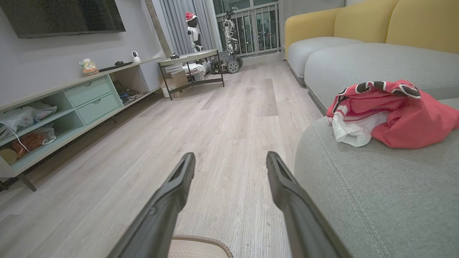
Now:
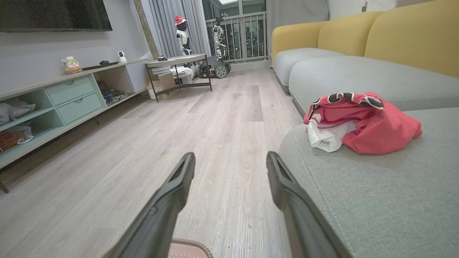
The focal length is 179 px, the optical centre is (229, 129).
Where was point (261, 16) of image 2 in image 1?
[273, 7]
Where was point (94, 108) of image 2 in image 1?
[112, 108]
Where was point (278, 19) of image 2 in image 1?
[290, 9]
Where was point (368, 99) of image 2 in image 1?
[403, 87]
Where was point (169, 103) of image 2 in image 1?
[182, 101]
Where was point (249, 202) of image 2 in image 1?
[267, 199]
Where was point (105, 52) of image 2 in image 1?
[120, 53]
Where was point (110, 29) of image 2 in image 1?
[123, 30]
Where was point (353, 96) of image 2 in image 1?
[385, 85]
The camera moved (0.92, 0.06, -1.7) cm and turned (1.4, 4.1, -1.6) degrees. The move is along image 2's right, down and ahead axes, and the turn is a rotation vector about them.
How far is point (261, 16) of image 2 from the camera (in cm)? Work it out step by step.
Match in image 1: (273, 7)
Lens distortion: small
Corrected for the turn = (273, 7) rotated by (-1.4, -4.1, 1.6) degrees = (262, 16)
Shift in x = 262 - 261 = 1 px, too small to triangulate
Estimated depth ≈ 353.0 cm
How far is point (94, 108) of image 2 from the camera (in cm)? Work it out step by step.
Match in image 1: (112, 108)
Lens distortion: small
Corrected for the turn = (112, 108) rotated by (-1.4, -4.1, 1.6) degrees = (94, 108)
Shift in x = 94 - 94 = 0 px, too small to triangulate
Estimated depth ≈ 160.3 cm
